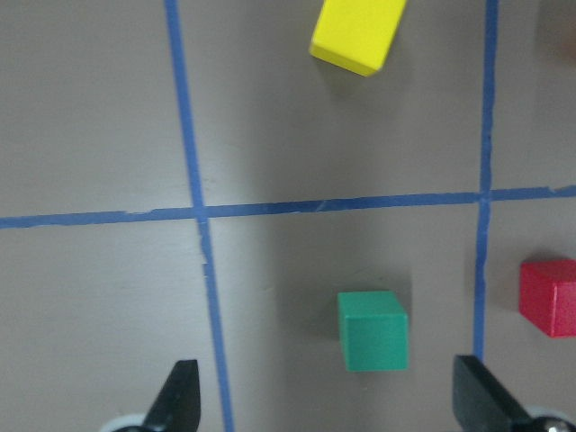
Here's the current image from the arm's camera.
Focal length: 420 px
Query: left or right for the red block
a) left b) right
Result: b)
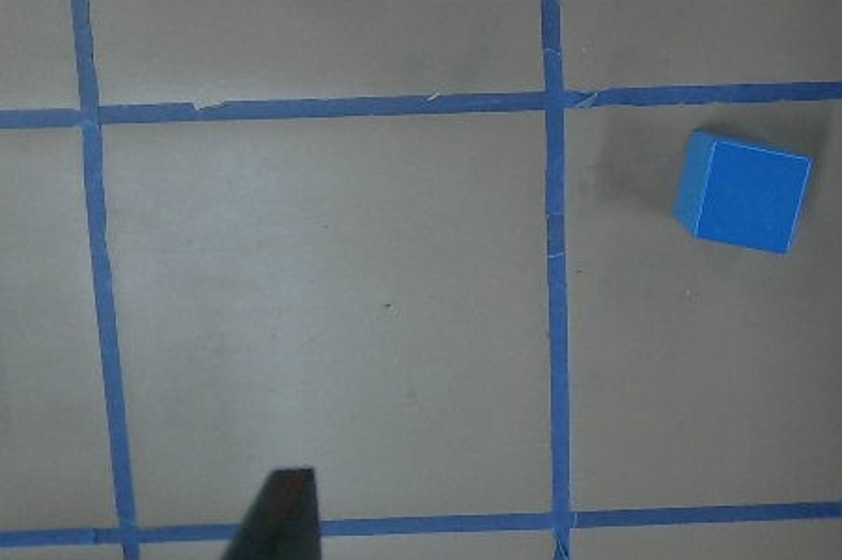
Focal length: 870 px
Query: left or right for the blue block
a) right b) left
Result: a)
